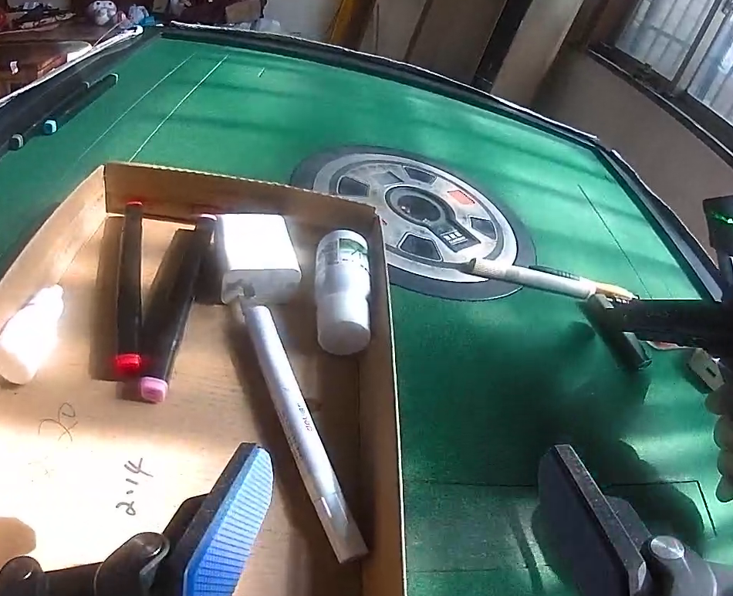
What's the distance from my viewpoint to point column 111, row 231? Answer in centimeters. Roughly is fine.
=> That's 29 centimeters.
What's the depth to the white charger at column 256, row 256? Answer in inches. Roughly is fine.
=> Somewhere near 11 inches.
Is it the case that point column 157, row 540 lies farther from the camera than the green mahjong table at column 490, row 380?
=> No
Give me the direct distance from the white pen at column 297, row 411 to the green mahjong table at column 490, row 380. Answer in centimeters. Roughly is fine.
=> Somewhere around 13 centimeters.
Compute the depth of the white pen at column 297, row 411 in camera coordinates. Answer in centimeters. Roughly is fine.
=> Roughly 22 centimeters from the viewpoint.
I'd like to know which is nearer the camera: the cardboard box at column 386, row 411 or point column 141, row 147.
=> Pretty sure it's the cardboard box at column 386, row 411.
